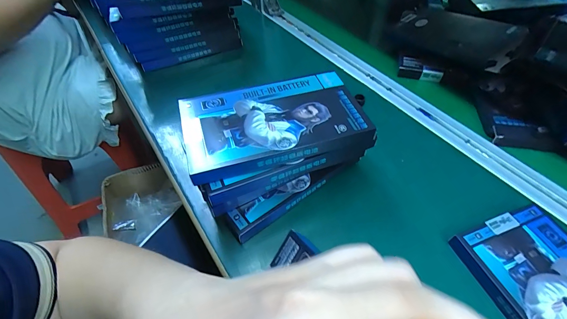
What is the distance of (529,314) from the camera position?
0.23m

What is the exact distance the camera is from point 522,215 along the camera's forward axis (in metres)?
0.28

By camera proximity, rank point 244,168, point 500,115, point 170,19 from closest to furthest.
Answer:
1. point 244,168
2. point 500,115
3. point 170,19

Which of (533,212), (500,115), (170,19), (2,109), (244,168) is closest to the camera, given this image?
(244,168)

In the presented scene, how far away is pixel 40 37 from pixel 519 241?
95.9cm

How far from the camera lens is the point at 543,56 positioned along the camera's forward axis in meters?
0.36

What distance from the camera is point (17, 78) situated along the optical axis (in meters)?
0.67

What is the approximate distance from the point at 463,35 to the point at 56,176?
141.7 cm

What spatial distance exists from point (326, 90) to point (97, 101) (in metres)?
0.62

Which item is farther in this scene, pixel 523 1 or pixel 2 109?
pixel 2 109

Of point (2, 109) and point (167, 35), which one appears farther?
point (2, 109)

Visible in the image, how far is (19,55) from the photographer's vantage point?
66.5cm

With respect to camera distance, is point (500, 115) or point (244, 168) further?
point (500, 115)

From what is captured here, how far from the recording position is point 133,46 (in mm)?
453

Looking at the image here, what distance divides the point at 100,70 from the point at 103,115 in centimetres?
11.3

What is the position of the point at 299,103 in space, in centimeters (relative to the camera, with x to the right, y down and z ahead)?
(1.5, -5.4, 28.2)

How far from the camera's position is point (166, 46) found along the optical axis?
458 millimetres

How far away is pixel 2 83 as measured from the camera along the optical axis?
2.137 ft

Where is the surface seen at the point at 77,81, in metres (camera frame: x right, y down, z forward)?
(-0.493, -0.186, 0.704)

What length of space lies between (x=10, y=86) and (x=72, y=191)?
692 millimetres

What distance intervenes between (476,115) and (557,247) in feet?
0.65

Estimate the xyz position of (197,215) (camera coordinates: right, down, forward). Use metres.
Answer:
(-0.090, 0.058, 0.310)

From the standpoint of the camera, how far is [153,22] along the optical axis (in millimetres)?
436
